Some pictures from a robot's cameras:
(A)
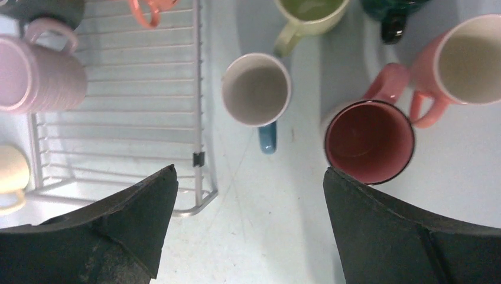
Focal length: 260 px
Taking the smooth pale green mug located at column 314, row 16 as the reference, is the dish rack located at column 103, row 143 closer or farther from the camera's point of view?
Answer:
Farther
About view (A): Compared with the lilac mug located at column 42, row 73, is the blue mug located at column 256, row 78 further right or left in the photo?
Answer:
Right
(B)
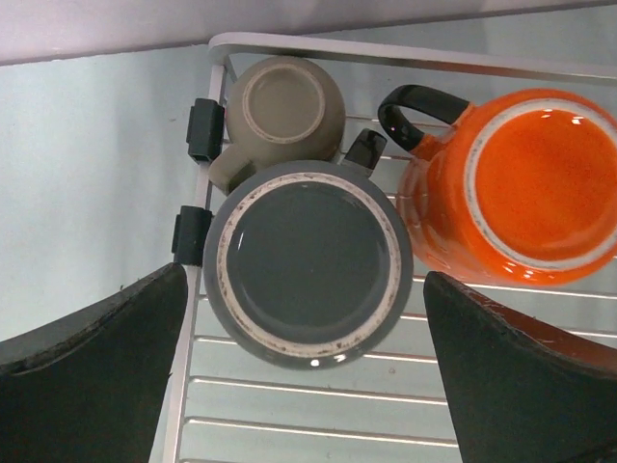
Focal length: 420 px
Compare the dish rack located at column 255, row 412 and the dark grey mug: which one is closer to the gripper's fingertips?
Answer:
The dark grey mug
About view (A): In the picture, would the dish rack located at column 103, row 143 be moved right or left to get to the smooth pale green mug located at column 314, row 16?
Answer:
Right
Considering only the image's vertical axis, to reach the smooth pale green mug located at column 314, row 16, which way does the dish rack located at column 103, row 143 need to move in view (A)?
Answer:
Up
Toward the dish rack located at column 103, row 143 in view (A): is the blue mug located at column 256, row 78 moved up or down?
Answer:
Down
